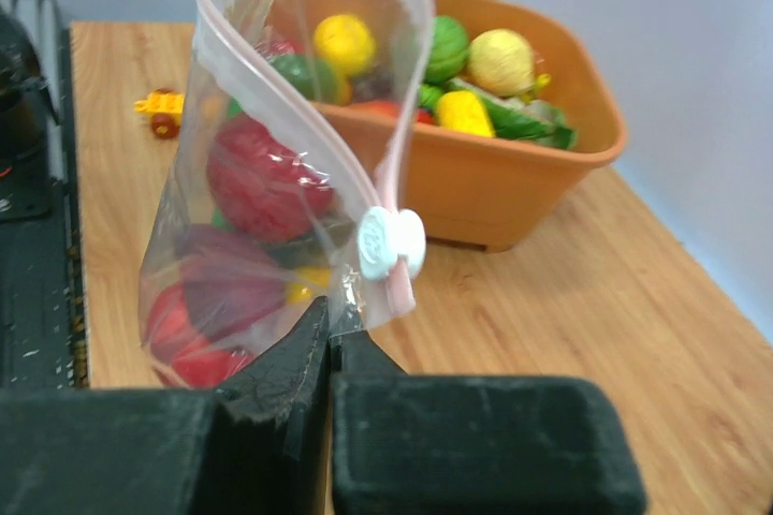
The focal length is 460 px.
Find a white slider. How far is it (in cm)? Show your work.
Location: (390, 233)
Endpoints: (358, 245), (425, 239)
Apparent size = sqrt((425 - 358)^2 + (245 - 239)^2) = 67 px
Physical size ≈ 1.6 cm
Depth = focal length * physical size / apparent size = 460 * 1.6 / 67 = 11.0 cm
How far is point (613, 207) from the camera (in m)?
0.628
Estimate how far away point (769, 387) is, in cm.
49.7
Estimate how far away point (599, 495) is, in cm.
2.9
